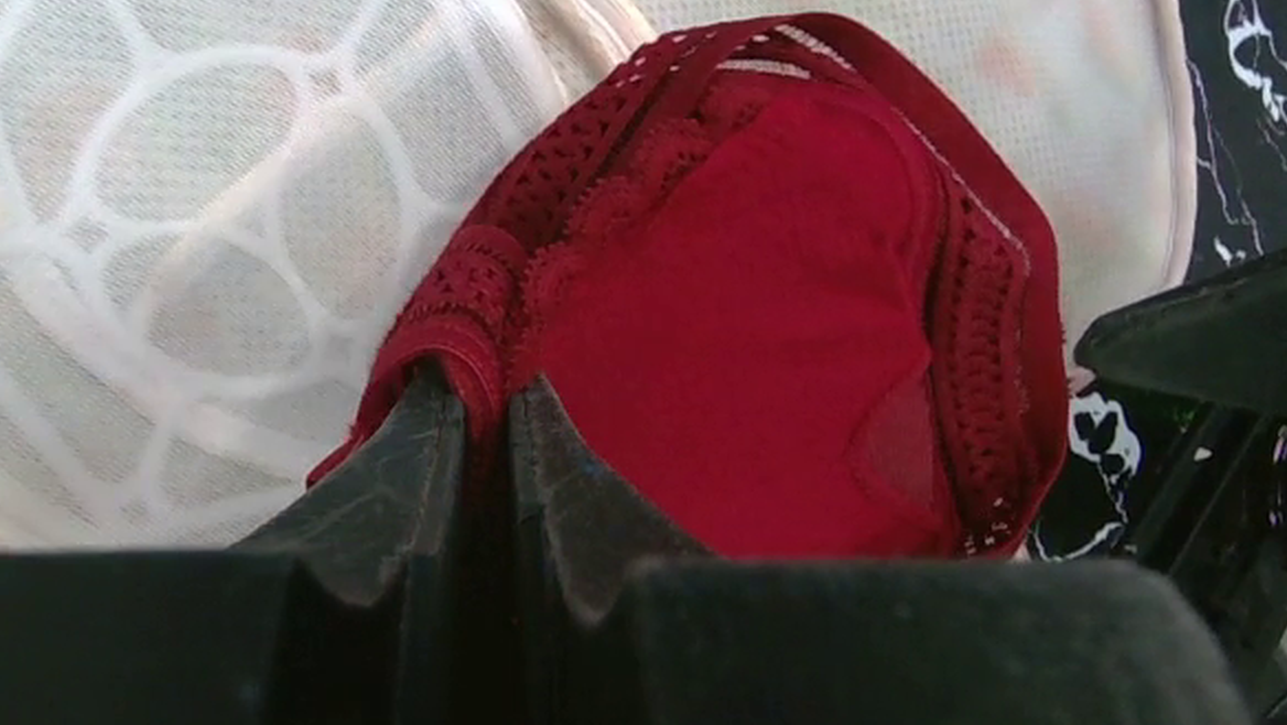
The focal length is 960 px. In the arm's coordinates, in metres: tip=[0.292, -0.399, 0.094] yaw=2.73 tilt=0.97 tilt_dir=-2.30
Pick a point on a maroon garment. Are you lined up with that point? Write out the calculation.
Maroon garment: at (756, 254)
Spot straight below the gripper: (360, 354)
Gap right in the image ≈ 0.040 m
Gap up in the image ≈ 0.021 m
Image right, in the arm's axes = (cos(yaw), sin(yaw)) = (cos(2.73), sin(2.73)) = (-0.916, 0.400)
Image up, in the arm's axes = (-sin(yaw), cos(yaw)) = (-0.400, -0.916)
Move = gap right × image right + gap up × image up = 0.040 × (-0.916, 0.400) + 0.021 × (-0.400, -0.916) = (-0.045, -0.003) m
Goal = tip + move = (0.292, -0.399) + (-0.045, -0.003) = (0.247, -0.402) m
Distance to move = √((-0.045)² + (-0.003)²) = 0.045 m
Lined up (within 0.02 m)? 0.045 ≥ 0.02, so no
